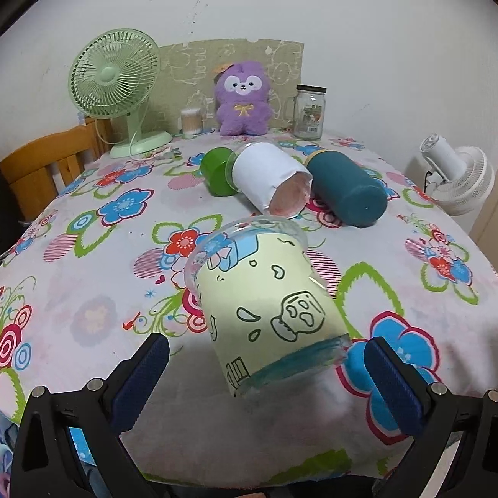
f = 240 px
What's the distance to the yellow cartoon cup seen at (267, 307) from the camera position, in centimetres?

9.1 cm.

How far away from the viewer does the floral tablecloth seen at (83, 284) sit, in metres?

0.172 m.

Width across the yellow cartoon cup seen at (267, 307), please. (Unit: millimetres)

56 mm.

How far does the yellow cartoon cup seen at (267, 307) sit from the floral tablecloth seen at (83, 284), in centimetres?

18.9 cm.

